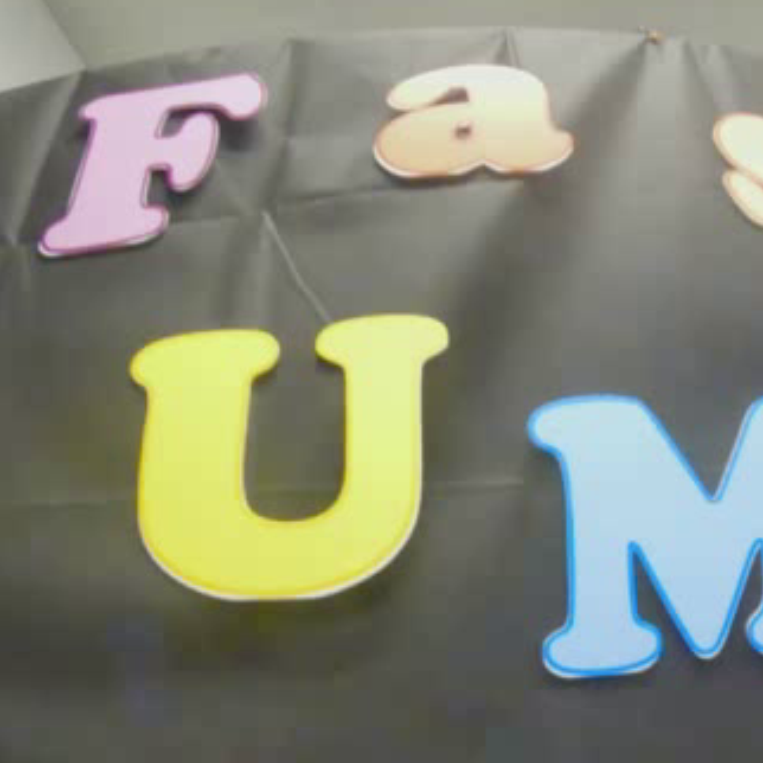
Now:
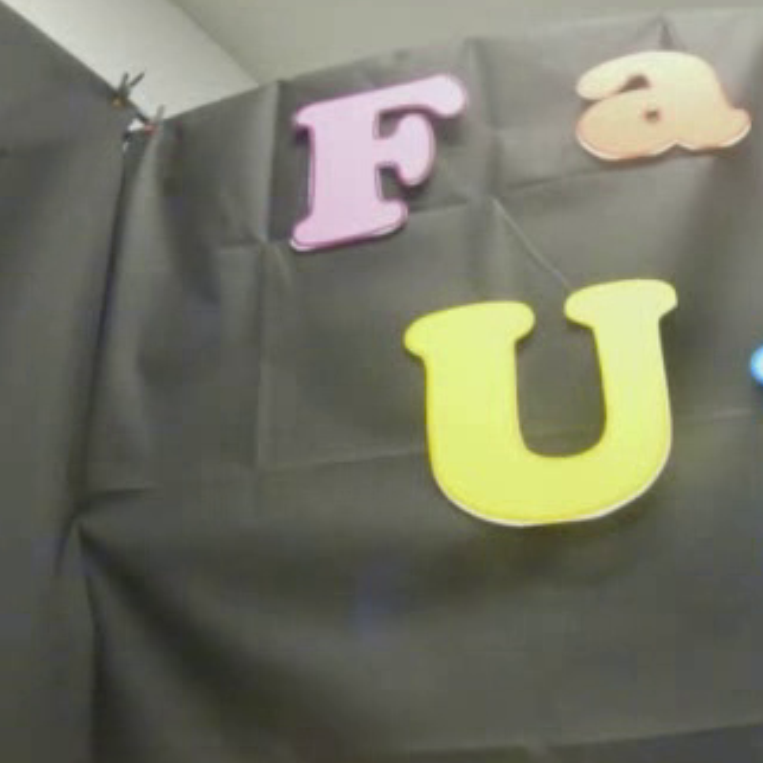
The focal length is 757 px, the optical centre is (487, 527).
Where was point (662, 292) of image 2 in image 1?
[431, 332]
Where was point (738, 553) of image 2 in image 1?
[494, 647]
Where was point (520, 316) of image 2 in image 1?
[263, 348]
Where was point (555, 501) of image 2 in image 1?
[278, 572]
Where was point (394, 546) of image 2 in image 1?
[93, 610]
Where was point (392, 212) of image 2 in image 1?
[152, 219]
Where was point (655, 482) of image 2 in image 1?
[397, 557]
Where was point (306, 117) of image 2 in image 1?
[94, 109]
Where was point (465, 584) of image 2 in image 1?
[171, 661]
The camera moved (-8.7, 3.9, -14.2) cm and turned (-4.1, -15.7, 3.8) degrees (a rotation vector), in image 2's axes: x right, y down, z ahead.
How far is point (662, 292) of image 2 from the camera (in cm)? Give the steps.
In image 1: (431, 332)
Lens distortion: too large to triangulate
Depth ≈ 94.2 cm
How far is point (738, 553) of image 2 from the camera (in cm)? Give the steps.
In image 1: (494, 647)
Lens distortion: too large to triangulate
Depth ≈ 85.1 cm
